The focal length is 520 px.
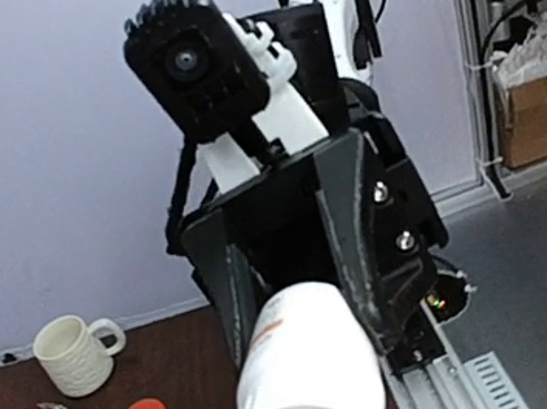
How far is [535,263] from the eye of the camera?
0.650 metres

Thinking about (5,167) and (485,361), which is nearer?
(485,361)

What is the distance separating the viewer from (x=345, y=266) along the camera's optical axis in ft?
0.454

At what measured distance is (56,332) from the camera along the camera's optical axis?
73.0 centimetres

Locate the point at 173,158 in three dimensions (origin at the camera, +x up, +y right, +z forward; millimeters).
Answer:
(67, -145, 746)

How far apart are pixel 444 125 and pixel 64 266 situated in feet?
2.154

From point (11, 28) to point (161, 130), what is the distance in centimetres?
26.0

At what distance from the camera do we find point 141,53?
16.4 cm

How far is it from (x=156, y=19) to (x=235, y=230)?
0.269 ft

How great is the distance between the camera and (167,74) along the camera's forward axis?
0.562 feet

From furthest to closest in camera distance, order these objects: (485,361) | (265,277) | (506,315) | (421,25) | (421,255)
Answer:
(421,25), (506,315), (485,361), (265,277), (421,255)

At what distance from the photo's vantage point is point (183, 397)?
2.167 feet

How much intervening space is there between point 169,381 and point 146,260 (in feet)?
0.706

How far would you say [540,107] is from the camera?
2.524 feet

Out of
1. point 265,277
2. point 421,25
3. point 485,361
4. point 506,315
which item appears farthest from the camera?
point 421,25

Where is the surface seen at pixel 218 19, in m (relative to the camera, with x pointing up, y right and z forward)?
(0.060, -0.018, 0.161)

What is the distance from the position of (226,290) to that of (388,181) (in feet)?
0.229

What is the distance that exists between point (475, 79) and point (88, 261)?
0.675 m

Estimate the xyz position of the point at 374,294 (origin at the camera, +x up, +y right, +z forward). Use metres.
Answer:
(-0.023, 0.026, 0.130)

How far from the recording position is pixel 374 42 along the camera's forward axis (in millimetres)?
537

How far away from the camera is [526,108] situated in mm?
766

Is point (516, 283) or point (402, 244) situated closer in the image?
point (402, 244)

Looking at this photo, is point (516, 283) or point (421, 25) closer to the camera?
point (516, 283)
